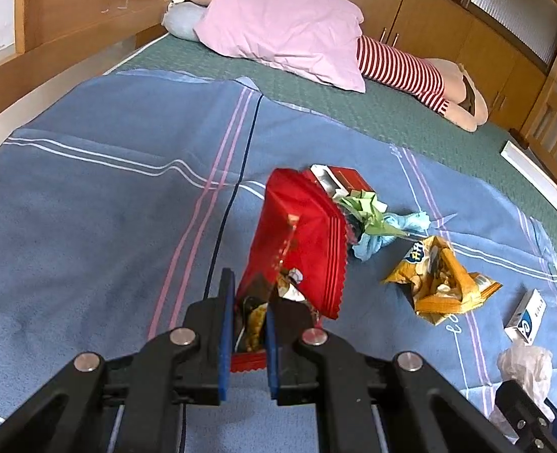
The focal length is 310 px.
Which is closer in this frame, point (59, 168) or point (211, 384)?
point (211, 384)

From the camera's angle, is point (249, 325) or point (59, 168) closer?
point (249, 325)

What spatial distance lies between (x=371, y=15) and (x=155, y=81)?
1.11 m

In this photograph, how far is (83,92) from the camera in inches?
16.04

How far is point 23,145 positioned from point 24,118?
0.10m

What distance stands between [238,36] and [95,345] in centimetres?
75.4

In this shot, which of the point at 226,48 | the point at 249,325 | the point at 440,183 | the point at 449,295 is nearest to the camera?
the point at 249,325

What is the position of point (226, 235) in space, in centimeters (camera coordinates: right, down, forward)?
(-5.2, 0.9, 30.5)

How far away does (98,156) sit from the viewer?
321 millimetres

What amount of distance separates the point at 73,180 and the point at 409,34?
4.768 feet

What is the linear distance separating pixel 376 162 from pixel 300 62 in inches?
15.02

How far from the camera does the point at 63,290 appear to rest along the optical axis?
203mm

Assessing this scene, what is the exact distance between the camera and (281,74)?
719 mm

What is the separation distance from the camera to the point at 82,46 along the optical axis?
0.42m

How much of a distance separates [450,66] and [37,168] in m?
1.35

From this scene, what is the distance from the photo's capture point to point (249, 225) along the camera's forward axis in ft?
1.06

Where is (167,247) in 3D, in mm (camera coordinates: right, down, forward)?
(-100, 20, 271)

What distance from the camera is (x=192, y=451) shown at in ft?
0.53

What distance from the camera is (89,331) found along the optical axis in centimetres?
19.1

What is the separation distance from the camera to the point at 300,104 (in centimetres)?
61.0

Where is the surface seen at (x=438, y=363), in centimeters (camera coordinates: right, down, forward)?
(17.1, 14.6, 27.2)

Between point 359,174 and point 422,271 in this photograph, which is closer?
point 422,271

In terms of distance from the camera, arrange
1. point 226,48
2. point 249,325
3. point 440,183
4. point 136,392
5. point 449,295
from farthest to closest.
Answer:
point 226,48 → point 440,183 → point 449,295 → point 249,325 → point 136,392
